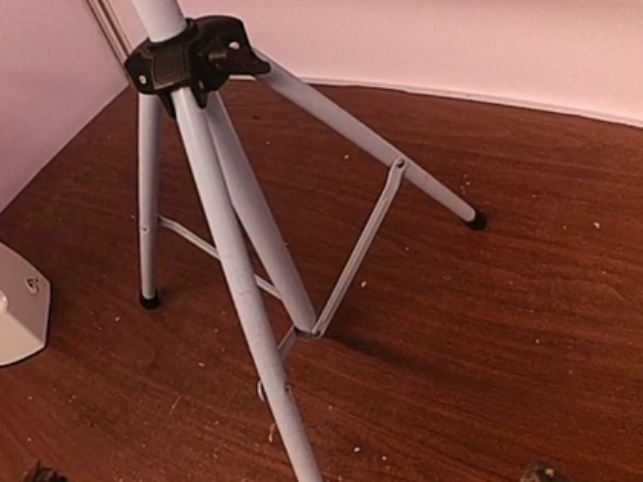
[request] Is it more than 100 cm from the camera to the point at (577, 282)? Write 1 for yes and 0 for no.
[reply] 0
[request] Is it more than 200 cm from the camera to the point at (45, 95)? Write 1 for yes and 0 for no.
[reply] 0
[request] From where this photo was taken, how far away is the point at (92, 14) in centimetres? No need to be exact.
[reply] About 82 cm from the camera.
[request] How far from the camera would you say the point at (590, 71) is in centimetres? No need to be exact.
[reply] Its depth is about 52 cm.
